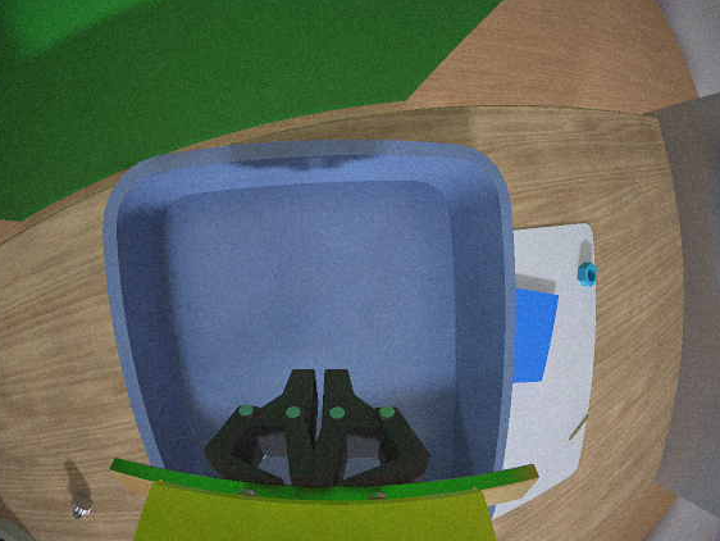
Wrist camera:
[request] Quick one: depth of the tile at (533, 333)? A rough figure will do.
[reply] It's roughly 24 centimetres from the lens.
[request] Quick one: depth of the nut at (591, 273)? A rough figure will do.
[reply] It's roughly 25 centimetres from the lens.
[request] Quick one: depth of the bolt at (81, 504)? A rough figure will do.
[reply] It's roughly 15 centimetres from the lens.
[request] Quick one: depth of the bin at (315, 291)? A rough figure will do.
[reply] It's roughly 20 centimetres from the lens.
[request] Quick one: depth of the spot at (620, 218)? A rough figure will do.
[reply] It's roughly 27 centimetres from the lens.
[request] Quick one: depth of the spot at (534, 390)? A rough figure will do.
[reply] It's roughly 25 centimetres from the lens.
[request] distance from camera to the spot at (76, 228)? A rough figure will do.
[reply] That's 16 centimetres.
